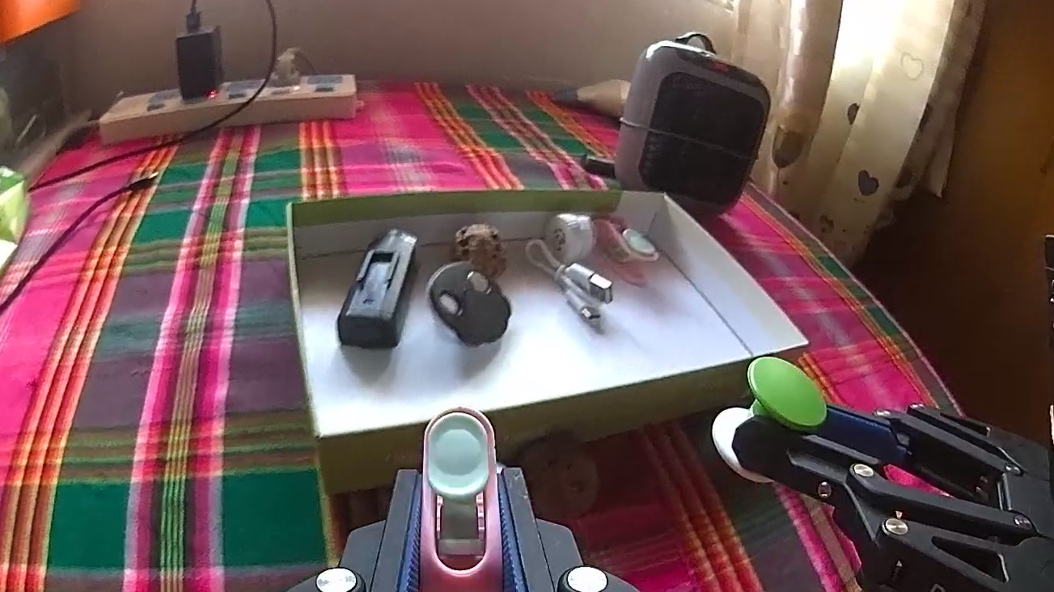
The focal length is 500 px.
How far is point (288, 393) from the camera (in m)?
0.198
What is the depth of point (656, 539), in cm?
17.3
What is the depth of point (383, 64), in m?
0.525
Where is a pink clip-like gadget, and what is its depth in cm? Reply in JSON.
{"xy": [459, 458], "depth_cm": 11.4}
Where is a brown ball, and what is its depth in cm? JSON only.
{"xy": [477, 243], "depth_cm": 24.4}
